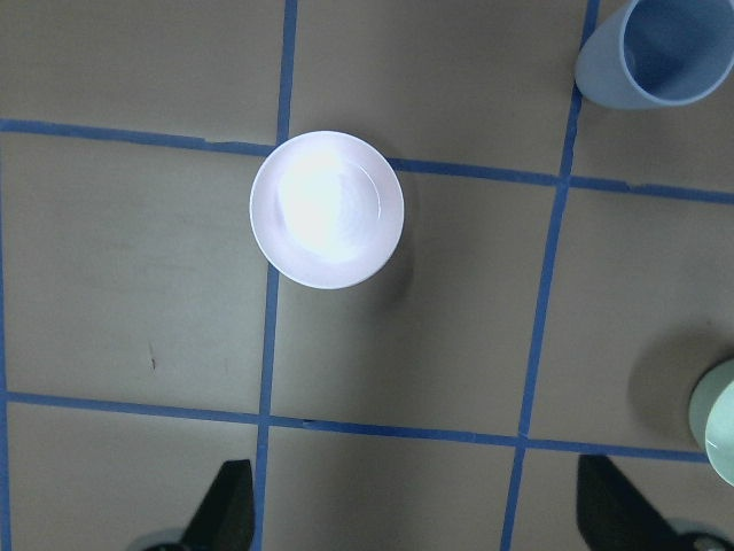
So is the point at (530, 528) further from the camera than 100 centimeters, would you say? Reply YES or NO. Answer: NO
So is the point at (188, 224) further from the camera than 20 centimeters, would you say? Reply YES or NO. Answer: YES
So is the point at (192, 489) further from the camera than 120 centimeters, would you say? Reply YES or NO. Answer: NO
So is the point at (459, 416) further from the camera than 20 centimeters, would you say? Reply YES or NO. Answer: YES
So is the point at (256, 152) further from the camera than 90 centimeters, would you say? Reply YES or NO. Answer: NO
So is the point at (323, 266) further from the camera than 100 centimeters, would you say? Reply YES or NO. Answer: NO
